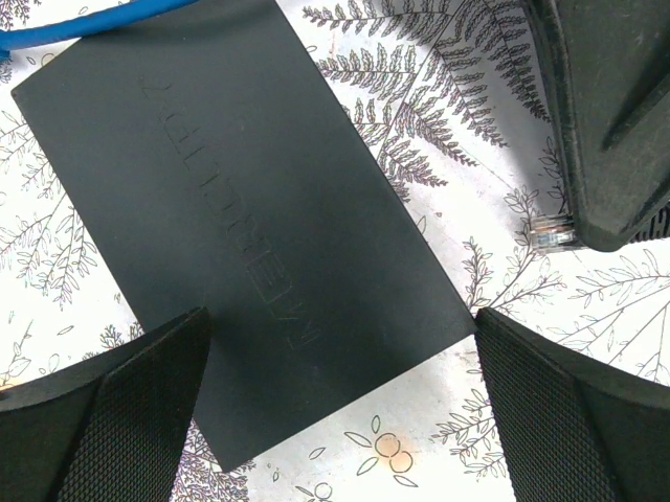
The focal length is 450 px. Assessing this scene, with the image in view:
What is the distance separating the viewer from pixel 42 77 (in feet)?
0.597

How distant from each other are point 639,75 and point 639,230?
46 mm

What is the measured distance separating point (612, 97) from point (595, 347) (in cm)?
8.8

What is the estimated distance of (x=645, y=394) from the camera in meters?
0.073

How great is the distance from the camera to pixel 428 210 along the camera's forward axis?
166 millimetres

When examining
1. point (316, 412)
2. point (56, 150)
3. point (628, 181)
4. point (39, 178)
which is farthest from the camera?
point (39, 178)

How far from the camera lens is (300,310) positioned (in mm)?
149

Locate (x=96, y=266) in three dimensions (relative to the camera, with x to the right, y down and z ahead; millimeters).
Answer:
(-99, 6, 190)

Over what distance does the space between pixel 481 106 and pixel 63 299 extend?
0.186m

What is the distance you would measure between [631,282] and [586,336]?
0.080 ft

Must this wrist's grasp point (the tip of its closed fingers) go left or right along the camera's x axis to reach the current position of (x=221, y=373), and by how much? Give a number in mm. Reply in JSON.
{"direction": "left", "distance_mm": 41}

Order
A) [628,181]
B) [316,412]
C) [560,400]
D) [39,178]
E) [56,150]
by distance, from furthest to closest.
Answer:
1. [39,178]
2. [56,150]
3. [316,412]
4. [628,181]
5. [560,400]

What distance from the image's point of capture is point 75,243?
19.1cm

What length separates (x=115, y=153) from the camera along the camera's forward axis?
0.163 meters

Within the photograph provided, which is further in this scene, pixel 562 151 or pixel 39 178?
pixel 39 178

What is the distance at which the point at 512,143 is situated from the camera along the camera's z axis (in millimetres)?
161

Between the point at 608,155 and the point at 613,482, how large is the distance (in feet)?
0.286

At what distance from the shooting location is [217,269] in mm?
155

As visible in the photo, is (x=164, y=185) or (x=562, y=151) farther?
(x=164, y=185)

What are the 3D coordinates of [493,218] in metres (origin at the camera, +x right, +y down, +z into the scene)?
(0.058, -0.012, 0.162)

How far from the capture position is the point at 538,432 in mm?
98

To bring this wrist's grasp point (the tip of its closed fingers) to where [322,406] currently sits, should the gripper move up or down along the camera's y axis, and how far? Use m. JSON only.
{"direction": "down", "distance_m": 0.030}

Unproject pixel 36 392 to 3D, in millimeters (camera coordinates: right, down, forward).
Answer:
(-51, 24, 78)

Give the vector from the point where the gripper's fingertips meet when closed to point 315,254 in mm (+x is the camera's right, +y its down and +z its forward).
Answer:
(-9, -19, 0)

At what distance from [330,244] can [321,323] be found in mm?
26

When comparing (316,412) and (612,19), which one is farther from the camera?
(316,412)

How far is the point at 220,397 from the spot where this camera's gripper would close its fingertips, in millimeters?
51
